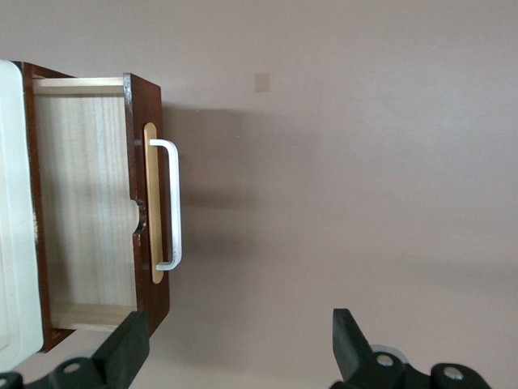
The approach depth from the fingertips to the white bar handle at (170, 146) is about 235 mm.
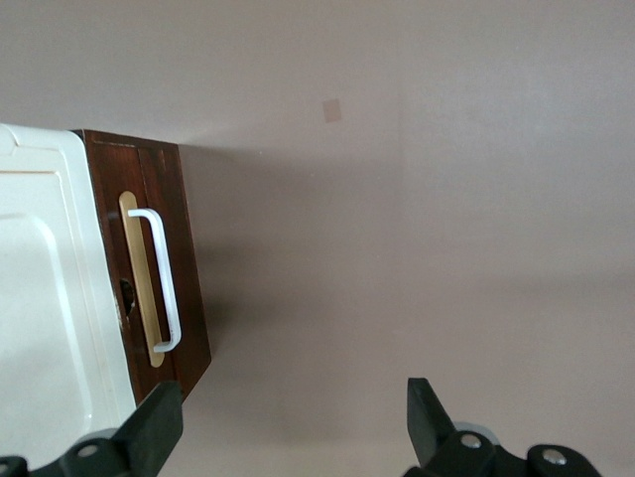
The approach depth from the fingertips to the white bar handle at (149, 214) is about 273 mm.
